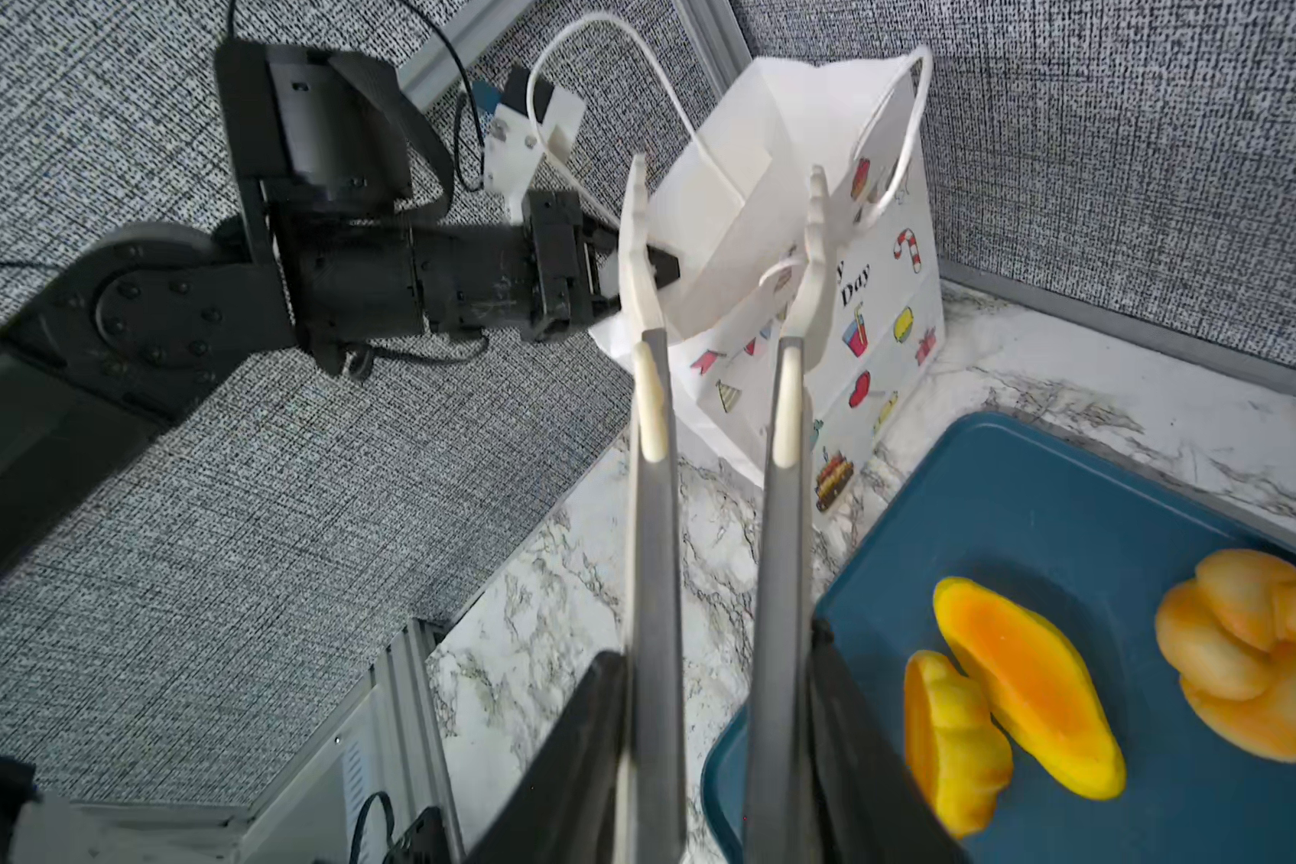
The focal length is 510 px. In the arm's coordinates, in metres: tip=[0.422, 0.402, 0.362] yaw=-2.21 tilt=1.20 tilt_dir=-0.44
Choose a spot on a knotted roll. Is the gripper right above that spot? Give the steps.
Knotted roll: pixel (1277, 661)
Where the gripper would land: (714, 684)
Error right in the image ≈ 0.181 m
Error up in the image ≈ 0.053 m
Image right, in the arm's axes = (cos(yaw), sin(yaw)) = (cos(-2.21), sin(-2.21)) = (-0.597, -0.803)
Image up, in the arm's axes = (-sin(yaw), cos(yaw)) = (0.803, -0.597)
Move = error right × image right + error up × image up = 0.181 × (-0.597, -0.803) + 0.053 × (0.803, -0.597) = (-0.065, -0.177) m
Target = tip + move = (0.422, 0.402) + (-0.065, -0.177) = (0.357, 0.225) m
Distance to move = √((-0.065)² + (-0.177)²) = 0.189 m
Lined up (within 0.02 m)? 0.189 ≥ 0.02, so no
